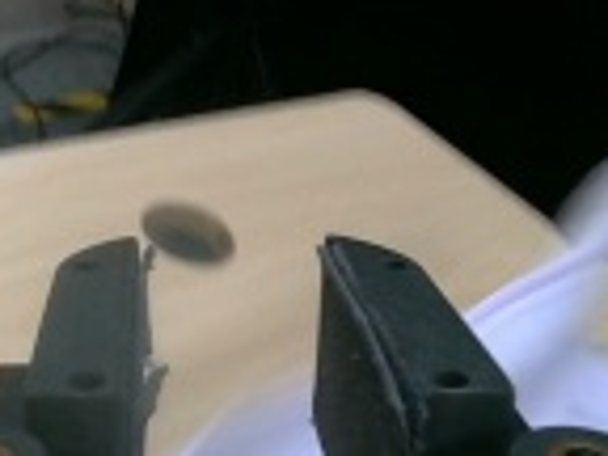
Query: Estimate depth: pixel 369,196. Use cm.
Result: 55.9
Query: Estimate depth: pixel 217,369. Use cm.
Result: 39.2
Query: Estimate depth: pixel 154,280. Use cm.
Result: 42.2
